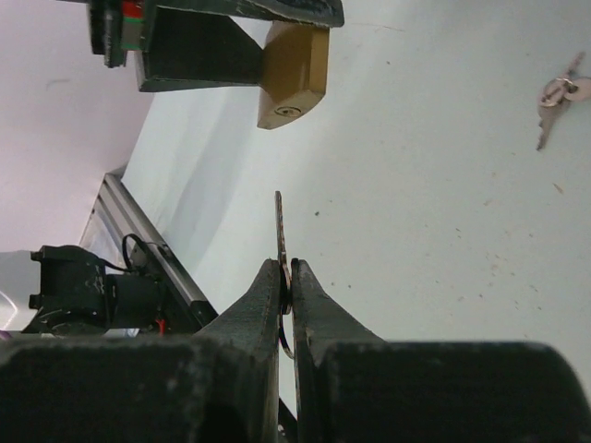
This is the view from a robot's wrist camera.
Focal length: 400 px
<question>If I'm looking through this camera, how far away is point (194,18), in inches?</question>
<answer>8.4 inches</answer>
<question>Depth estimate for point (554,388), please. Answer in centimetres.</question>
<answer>3.3 centimetres</answer>
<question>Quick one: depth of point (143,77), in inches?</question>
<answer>8.1 inches</answer>
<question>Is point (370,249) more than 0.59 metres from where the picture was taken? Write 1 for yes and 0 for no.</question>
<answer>0</answer>
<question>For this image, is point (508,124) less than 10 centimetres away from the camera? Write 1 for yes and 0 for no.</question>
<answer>0</answer>
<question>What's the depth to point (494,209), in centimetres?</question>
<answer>24.4 centimetres</answer>
